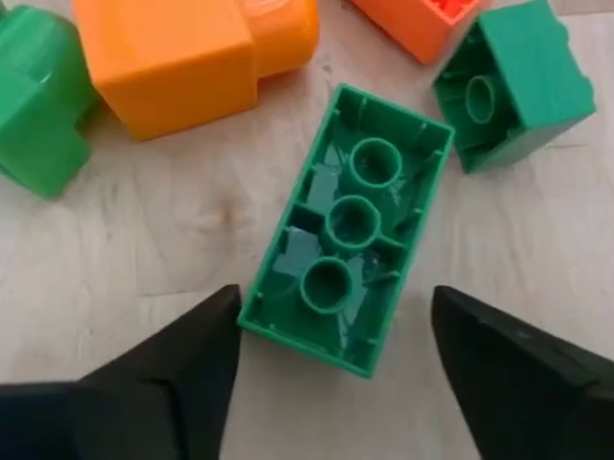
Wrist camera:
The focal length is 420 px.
The range from the camera to pixel 273,386 is 11.0 cm.
The distance from the camera to pixel 504,314 is 8.6 cm.
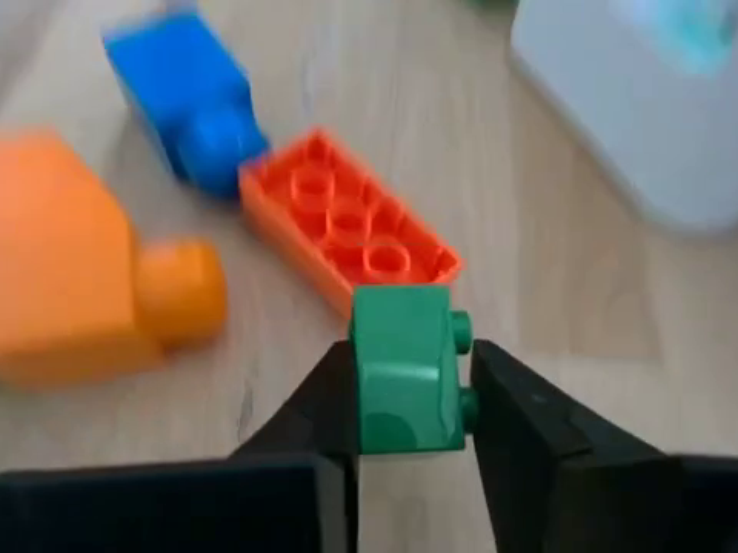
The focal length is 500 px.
The range from the camera to pixel 209,65 is 15.3 cm.
The distance from the camera to pixel 355,119 is 19.1 cm.
